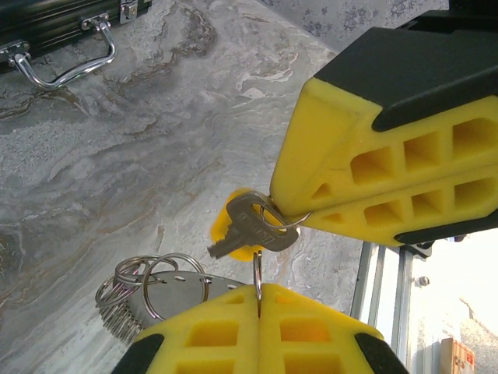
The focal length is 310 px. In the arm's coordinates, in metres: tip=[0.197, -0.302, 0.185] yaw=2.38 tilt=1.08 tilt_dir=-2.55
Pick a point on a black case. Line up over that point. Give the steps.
Black case: pixel (47, 23)
Spot straight below the gripper: (172, 354)
Offset right in the picture ≈ -0.162 m
Offset up in the picture ≈ 0.263 m
Picture right, in the arm's axes = (cos(yaw), sin(yaw)) = (cos(2.38), sin(2.38)) = (-0.724, 0.690)
Picture up, in the arm's axes = (-sin(yaw), cos(yaw)) = (-0.690, -0.724)
Move = offset right × picture right + offset up × picture up = -0.162 × (-0.724, 0.690) + 0.263 × (-0.690, -0.724) = (-0.064, -0.302) m
Target = tip + move = (0.197, -0.302) + (-0.064, -0.302) = (0.133, -0.604) m
Distance to move = √((-0.064)² + (-0.302)²) = 0.309 m
Lined up to begin with (within 0.02 m)? 0.309 ≥ 0.02, so no
